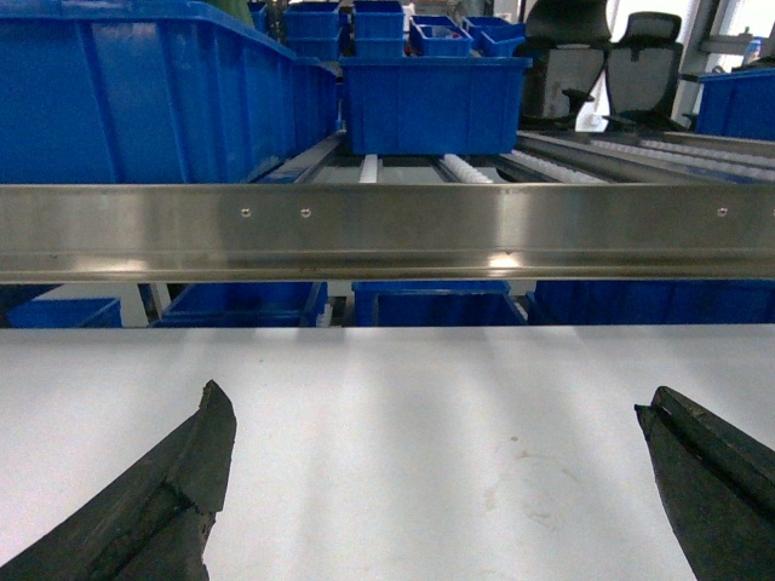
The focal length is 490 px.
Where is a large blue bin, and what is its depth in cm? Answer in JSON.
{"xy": [407, 303], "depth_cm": 128.0}
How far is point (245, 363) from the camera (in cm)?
52.3
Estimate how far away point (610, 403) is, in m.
0.477
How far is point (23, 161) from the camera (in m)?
0.464
